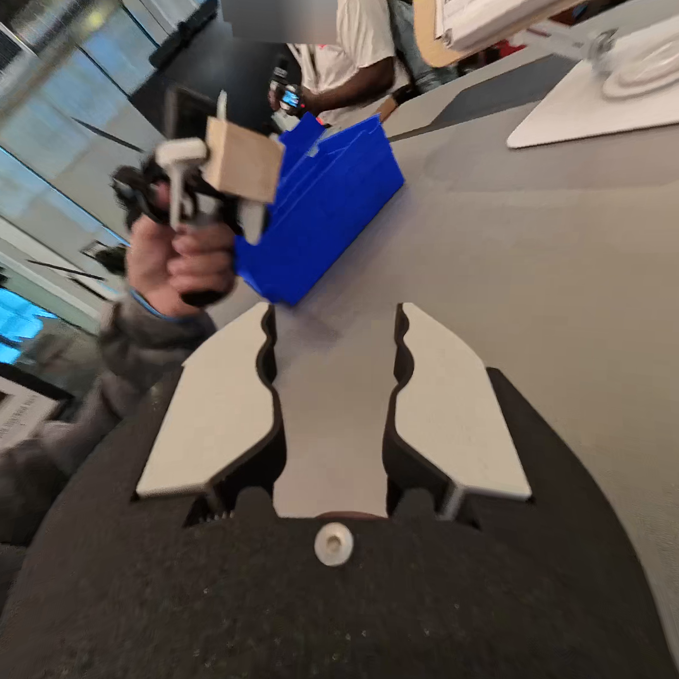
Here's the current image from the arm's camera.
The distance between the lens and the grey table at <530, 278> is 0.233 m.
Relative to the camera, the blue bin at <320, 214> sits at a depth of 0.425 m.
The extra depth of the white shirt at <360, 33> over the instruction board at <509, 0> is 0.776 m.
Taking depth into account, the blue bin at <320, 214> and the spot at pixel <85, 231> are 5.338 m apart.
